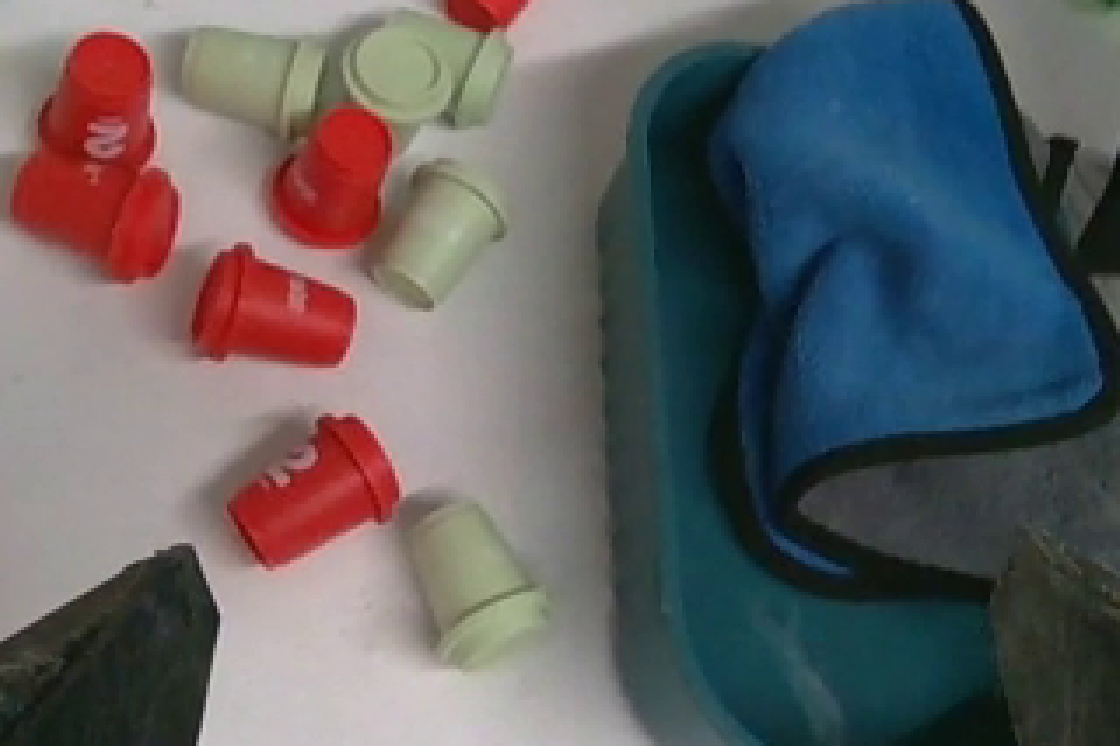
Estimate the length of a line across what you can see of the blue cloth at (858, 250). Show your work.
True size: about 14.2 cm
Edges: (772, 47), (944, 453)
Size in the image = sqrt((944 - 772)^2 + (453 - 47)^2) = 441 px
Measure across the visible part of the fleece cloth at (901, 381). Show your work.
True size: about 13.1 cm
Edges: (730, 479), (1083, 279)
Size in the image = sqrt((1083 - 730)^2 + (479 - 279)^2) = 406 px
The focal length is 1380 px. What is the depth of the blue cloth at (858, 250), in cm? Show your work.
Distance = focal length * true size / size in the image = 1380 * 14.2 / 441 = 44.4 cm
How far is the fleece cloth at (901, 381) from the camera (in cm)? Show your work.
Distance = focal length * true size / size in the image = 1380 * 13.1 / 406 = 44.5 cm
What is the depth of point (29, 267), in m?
0.415
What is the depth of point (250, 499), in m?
0.385
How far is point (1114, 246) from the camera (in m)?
0.517
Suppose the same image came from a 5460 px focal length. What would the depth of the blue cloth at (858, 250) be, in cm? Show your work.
Distance = focal length * true size / size in the image = 5460 * 14.2 / 441 = 175.8 cm
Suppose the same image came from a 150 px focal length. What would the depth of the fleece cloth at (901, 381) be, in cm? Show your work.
Distance = focal length * true size / size in the image = 150 * 13.1 / 406 = 4.8 cm
